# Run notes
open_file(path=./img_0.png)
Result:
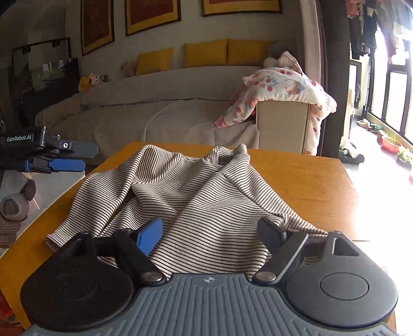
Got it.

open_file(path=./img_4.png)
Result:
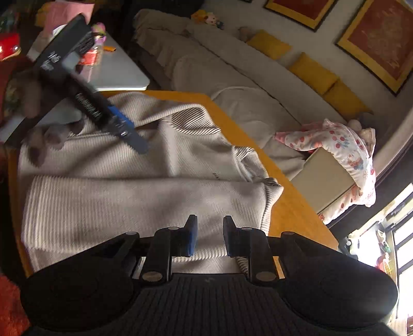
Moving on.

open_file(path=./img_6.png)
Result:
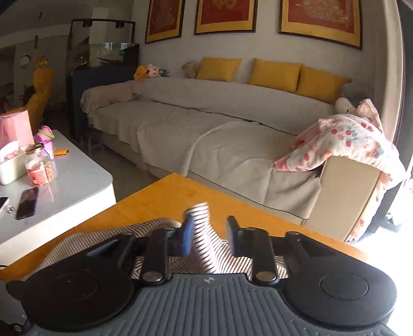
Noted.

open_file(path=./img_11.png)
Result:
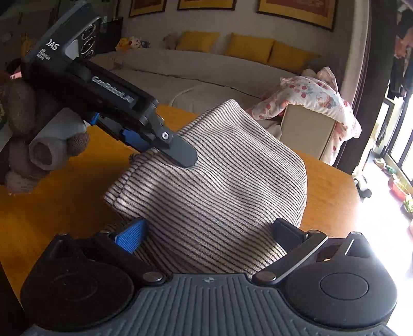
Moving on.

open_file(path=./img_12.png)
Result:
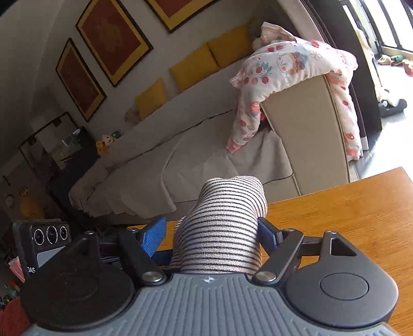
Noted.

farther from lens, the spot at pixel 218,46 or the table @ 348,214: spot at pixel 218,46
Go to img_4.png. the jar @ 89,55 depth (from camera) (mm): 561
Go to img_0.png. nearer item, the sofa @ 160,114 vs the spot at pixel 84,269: spot at pixel 84,269
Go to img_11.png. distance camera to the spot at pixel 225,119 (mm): 206
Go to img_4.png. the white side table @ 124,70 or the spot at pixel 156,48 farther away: spot at pixel 156,48
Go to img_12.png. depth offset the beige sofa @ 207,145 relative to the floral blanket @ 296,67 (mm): 443
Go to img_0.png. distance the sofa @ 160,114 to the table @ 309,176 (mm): 990
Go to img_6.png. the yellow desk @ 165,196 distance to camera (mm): 380
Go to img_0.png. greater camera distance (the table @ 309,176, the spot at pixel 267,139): spot at pixel 267,139
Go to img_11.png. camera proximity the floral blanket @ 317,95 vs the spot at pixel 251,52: floral blanket @ 317,95
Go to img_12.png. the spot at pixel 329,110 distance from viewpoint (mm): 498
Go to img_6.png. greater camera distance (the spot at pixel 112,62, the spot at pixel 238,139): spot at pixel 112,62
